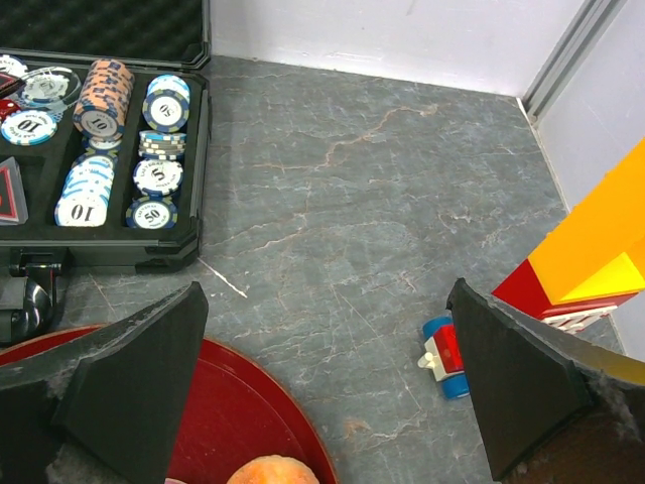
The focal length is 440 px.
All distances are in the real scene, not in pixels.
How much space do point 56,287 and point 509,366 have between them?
0.317 m

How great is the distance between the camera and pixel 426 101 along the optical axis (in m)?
0.560

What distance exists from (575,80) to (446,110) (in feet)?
0.581

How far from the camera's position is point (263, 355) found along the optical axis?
342 mm

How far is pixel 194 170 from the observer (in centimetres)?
37.3

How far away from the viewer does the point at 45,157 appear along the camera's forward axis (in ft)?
1.156

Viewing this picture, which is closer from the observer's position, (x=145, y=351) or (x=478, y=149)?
(x=145, y=351)

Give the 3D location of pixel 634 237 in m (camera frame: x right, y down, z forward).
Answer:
(0.136, -0.002, 0.185)

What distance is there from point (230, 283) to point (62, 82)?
0.800 feet

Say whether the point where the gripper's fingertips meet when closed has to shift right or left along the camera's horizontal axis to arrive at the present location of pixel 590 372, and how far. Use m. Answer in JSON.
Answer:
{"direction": "right", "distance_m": 0.043}

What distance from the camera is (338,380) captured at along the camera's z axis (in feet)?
1.115

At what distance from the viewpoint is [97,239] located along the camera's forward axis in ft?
1.052

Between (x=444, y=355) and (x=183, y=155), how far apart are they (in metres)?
0.276

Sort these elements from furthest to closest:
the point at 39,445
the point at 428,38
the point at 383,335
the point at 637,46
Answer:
the point at 428,38 > the point at 637,46 > the point at 383,335 > the point at 39,445

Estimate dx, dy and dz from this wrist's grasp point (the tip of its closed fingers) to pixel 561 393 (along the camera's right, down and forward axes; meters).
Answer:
(0.042, 0.011, -0.071)

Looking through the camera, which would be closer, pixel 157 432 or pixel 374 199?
pixel 157 432

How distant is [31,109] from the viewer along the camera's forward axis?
378mm

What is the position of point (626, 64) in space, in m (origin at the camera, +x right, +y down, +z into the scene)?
(0.343, -0.201, 0.479)

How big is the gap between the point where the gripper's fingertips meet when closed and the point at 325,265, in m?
0.247

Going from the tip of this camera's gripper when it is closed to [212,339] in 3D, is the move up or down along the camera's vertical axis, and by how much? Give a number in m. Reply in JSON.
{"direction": "down", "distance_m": 0.053}

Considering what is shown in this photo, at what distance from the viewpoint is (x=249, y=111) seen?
19.56 inches

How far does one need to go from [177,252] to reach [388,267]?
18.7 centimetres

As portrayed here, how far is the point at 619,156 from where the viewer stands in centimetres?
47.8

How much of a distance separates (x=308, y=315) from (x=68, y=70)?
1.047 ft

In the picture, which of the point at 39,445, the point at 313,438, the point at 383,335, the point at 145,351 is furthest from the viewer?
the point at 383,335

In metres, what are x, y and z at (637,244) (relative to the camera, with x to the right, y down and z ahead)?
(0.179, 0.001, 0.241)

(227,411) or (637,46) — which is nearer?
(227,411)
